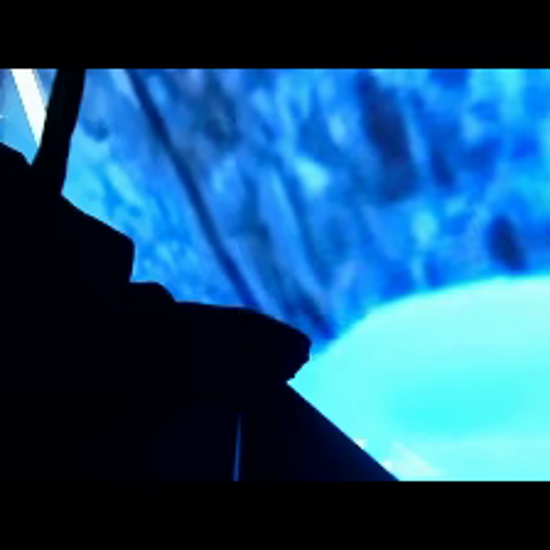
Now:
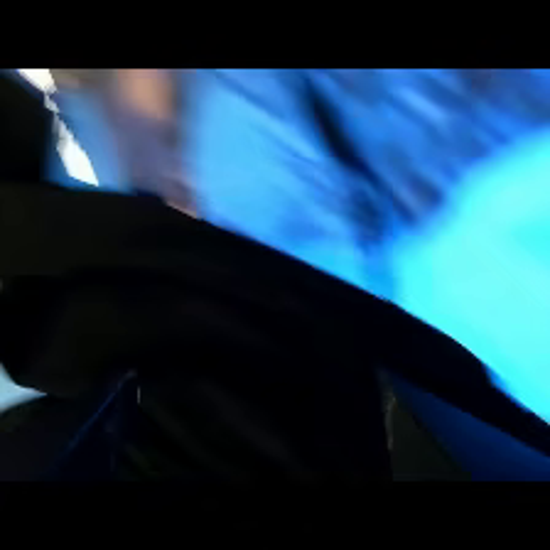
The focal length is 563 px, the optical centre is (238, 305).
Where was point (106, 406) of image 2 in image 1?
on the gripper
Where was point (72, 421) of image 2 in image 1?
on the gripper
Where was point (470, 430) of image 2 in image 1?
on the gripper
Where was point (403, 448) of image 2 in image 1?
on the gripper
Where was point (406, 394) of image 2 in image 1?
on the gripper
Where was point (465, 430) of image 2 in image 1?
on the gripper
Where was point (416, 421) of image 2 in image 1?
on the gripper
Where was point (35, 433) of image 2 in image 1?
on the gripper
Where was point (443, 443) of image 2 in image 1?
on the gripper
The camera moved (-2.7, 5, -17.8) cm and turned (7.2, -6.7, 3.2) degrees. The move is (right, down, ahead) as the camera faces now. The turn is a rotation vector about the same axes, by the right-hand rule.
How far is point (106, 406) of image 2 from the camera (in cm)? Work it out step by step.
Match in image 1: it moves with the camera, so can't triangulate
Estimated depth ≈ 14.2 cm
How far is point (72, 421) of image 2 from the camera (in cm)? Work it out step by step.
Match in image 1: it moves with the camera, so can't triangulate
Estimated depth ≈ 12.9 cm
